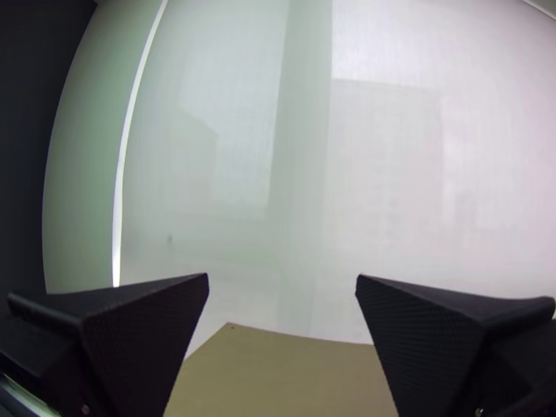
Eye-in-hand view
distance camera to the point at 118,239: 71.6 cm
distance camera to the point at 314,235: 58.9 cm
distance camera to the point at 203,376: 37.0 cm
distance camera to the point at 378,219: 56.2 cm
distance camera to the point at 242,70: 64.5 cm
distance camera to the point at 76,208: 77.7 cm
